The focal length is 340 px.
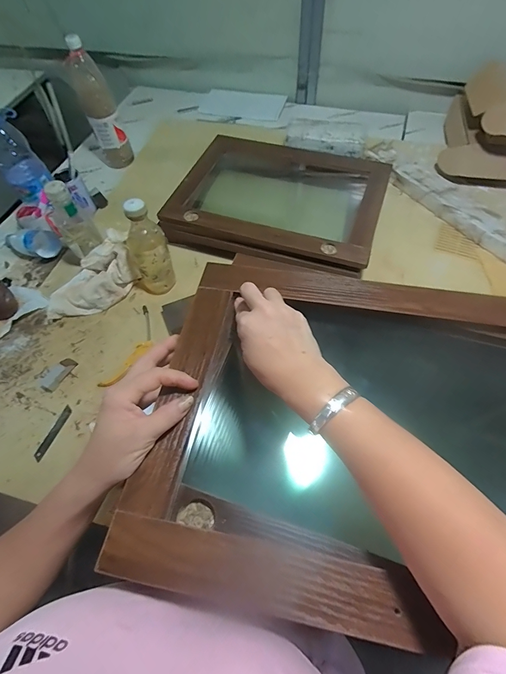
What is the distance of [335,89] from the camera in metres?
1.18

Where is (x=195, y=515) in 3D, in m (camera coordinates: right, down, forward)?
(-0.054, 0.165, 0.313)

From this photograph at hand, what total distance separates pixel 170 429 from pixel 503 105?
42.92 inches

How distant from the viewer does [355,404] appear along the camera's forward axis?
28.9 centimetres

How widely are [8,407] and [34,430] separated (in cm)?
7.3

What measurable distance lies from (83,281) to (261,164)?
78.7 cm

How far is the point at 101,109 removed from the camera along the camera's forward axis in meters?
0.91

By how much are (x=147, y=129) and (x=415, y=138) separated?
2.911 ft

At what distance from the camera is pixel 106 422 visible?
12.27 inches

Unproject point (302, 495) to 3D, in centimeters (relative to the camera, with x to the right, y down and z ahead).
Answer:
(6.7, 21.6, 45.9)

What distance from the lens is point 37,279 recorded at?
82.6 centimetres

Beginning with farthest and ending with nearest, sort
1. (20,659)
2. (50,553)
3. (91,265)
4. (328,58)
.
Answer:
1. (328,58)
2. (91,265)
3. (50,553)
4. (20,659)

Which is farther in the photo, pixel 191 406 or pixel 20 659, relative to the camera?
pixel 191 406

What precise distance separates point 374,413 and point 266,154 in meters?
1.15

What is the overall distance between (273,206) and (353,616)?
1.43 meters

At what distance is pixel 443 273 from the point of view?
764mm

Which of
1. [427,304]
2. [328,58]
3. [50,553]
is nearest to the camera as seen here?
[50,553]

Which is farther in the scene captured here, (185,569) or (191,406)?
(191,406)

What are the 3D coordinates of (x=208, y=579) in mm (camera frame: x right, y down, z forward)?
(-35, 192, 267)

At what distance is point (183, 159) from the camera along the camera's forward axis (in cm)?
104.3

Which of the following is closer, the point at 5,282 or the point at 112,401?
the point at 112,401

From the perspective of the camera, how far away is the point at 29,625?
250 mm

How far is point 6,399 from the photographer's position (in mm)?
637
